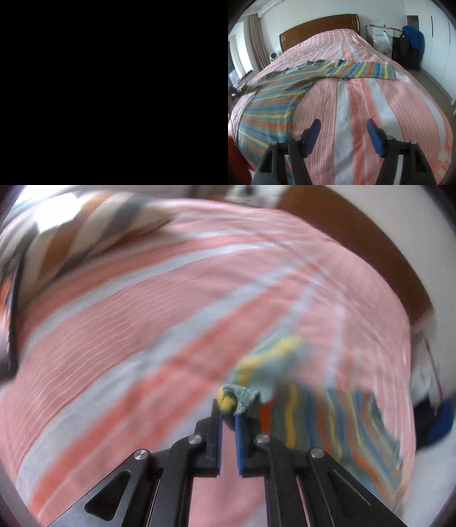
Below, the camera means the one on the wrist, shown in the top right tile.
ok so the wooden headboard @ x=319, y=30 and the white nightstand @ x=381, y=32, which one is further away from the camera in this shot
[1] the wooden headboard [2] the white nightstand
1
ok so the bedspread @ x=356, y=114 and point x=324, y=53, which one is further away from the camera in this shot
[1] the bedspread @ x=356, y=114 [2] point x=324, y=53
2
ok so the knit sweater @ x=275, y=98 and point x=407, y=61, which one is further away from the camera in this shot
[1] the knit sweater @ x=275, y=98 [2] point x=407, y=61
2
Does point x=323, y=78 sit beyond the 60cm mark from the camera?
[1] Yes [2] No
2
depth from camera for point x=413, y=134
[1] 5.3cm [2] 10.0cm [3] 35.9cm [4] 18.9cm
2
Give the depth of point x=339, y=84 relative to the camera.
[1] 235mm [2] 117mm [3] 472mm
1
